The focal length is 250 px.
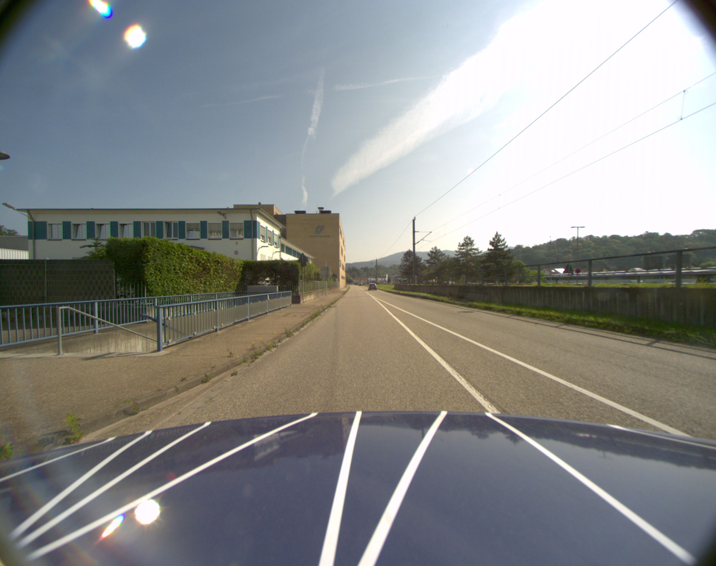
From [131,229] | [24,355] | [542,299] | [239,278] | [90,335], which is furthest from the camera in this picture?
[131,229]

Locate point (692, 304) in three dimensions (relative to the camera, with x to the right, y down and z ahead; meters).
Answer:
(8.12, 0.46, 6.14)

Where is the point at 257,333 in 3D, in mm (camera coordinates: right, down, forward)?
(-3338, 1556, 8237)

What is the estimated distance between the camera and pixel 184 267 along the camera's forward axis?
38.5 ft

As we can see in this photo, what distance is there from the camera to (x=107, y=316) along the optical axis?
959 cm

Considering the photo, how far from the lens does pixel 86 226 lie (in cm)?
2283

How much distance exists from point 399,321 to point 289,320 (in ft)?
16.0

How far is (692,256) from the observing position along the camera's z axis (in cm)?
627

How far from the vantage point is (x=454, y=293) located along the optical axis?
781 inches

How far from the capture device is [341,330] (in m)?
9.09

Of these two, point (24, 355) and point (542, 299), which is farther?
point (542, 299)

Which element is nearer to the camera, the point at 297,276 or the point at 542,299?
the point at 542,299

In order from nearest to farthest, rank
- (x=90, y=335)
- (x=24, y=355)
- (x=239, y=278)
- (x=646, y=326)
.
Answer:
(x=24, y=355) < (x=646, y=326) < (x=90, y=335) < (x=239, y=278)

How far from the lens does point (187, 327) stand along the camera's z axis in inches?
250

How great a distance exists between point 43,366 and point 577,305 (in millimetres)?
14956

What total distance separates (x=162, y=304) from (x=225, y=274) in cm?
536

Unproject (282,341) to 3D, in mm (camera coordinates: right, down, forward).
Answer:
(-2219, 1615, 7260)

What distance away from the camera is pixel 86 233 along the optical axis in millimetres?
22817

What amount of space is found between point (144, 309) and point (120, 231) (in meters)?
20.3

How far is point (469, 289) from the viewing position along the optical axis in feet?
57.2

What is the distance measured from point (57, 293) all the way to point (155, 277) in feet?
11.3

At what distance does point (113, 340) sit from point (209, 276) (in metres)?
6.45

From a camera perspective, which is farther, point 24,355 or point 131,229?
point 131,229
